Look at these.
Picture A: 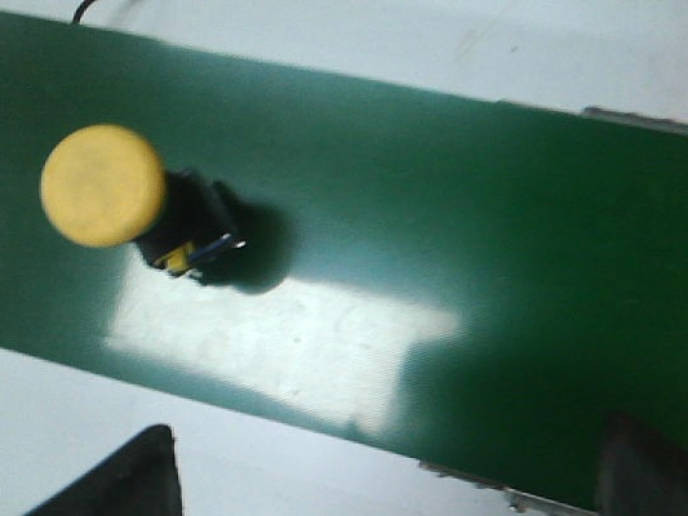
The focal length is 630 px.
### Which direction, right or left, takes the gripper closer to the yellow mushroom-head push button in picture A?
left

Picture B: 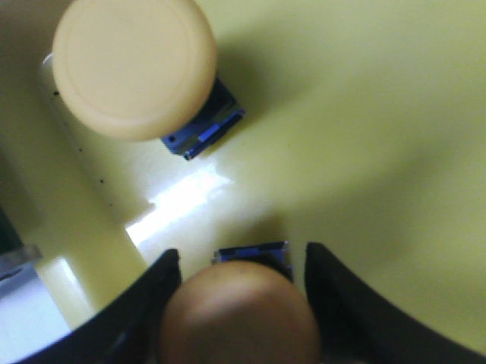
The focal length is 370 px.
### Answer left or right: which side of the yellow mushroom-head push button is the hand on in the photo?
right

